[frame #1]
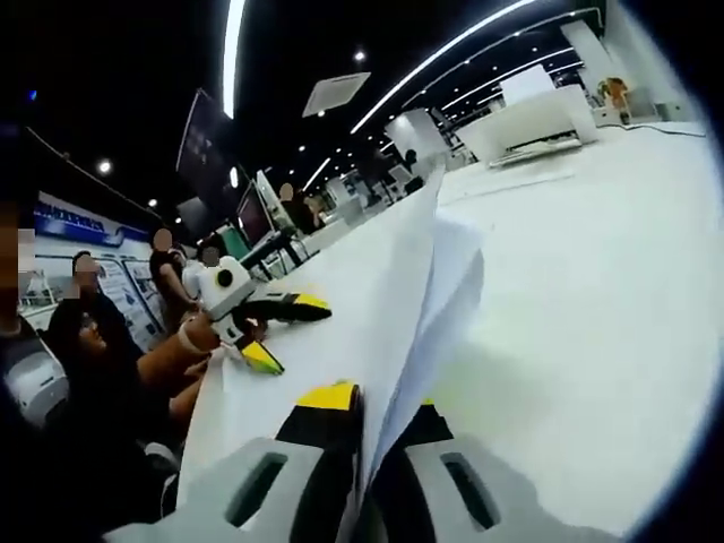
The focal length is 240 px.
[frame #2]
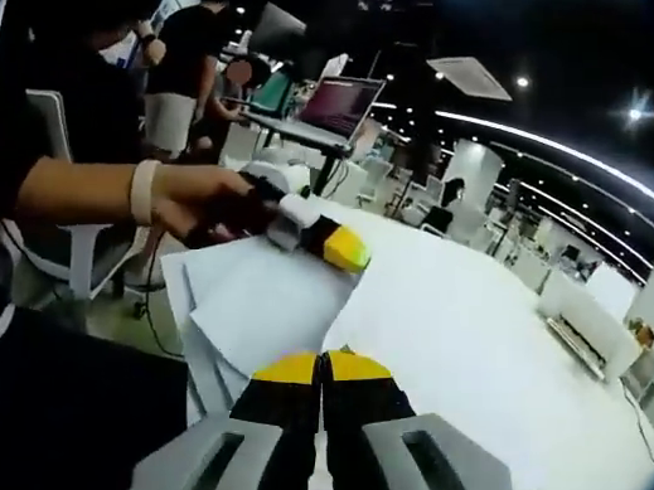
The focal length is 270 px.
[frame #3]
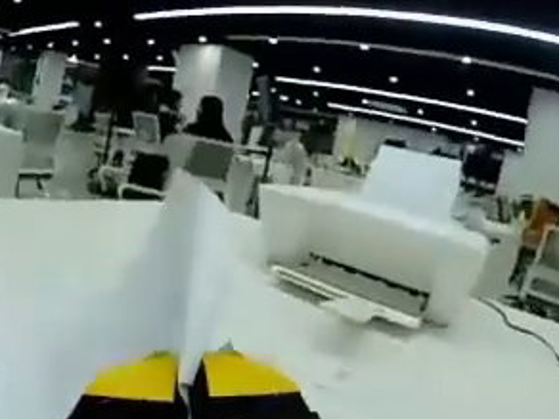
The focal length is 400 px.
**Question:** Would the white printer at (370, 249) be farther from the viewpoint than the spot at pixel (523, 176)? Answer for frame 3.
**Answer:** no

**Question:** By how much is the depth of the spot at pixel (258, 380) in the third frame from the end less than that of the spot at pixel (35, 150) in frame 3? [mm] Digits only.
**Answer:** 2296

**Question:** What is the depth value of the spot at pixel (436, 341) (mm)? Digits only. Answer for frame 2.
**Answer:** 287

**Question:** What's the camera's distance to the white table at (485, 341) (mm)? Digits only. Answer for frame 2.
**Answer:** 328

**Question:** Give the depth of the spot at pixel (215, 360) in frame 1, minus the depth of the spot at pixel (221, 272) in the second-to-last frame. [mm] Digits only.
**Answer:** 183

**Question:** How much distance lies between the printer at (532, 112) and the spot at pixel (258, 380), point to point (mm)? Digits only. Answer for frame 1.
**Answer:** 754

